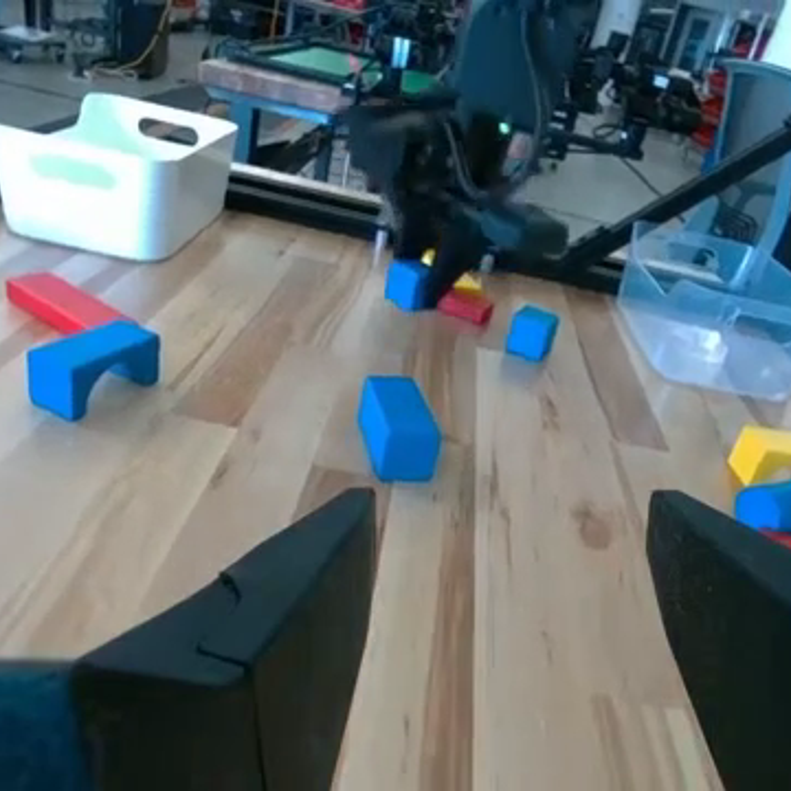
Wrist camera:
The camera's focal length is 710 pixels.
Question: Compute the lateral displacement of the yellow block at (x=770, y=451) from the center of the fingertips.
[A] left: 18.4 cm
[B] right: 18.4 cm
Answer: [B]

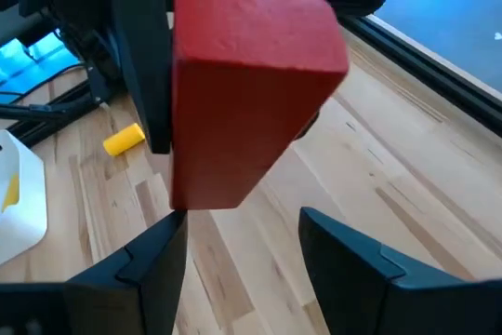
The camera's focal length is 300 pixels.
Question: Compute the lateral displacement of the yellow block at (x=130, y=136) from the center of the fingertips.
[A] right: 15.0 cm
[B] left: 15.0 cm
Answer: [B]

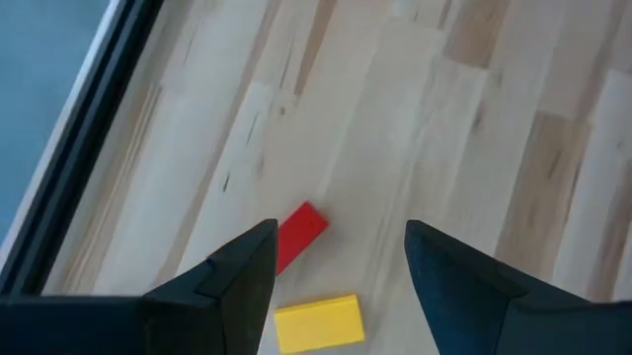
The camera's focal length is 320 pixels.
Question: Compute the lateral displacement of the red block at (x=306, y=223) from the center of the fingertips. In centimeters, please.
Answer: left: 1.9 cm

